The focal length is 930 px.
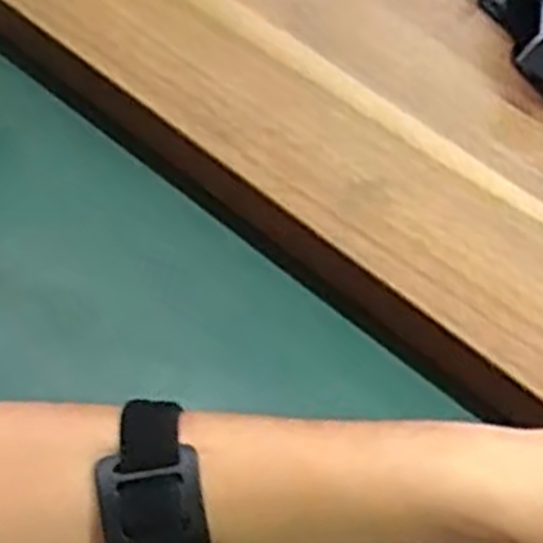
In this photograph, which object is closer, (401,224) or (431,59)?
(401,224)

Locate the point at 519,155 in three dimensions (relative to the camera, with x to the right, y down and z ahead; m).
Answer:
(0.120, -0.054, 0.492)

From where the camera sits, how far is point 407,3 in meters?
0.55

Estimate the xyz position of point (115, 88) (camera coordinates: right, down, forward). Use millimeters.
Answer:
(-76, -87, 460)

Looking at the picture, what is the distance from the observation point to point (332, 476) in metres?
0.31

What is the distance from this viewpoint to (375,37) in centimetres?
52.6

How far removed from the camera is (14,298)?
428 millimetres

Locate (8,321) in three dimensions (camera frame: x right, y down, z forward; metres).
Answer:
(-0.122, 0.023, 0.424)

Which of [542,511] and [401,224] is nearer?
[542,511]

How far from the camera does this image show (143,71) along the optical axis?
47.0 centimetres

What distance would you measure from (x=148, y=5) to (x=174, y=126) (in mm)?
81

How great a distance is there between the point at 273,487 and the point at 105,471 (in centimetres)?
5.7

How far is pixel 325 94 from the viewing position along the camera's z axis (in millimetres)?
492

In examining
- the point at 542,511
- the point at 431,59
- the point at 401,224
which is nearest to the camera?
the point at 542,511

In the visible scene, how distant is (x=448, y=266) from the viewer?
43.2 centimetres

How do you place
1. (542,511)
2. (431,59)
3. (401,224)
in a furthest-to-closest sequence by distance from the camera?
(431,59), (401,224), (542,511)

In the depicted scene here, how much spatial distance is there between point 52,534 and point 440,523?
0.426ft

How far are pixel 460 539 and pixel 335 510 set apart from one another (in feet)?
0.14

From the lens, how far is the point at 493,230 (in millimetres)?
452

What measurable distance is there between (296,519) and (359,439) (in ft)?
0.11

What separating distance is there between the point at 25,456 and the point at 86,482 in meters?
0.02

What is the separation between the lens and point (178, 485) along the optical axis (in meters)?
0.30
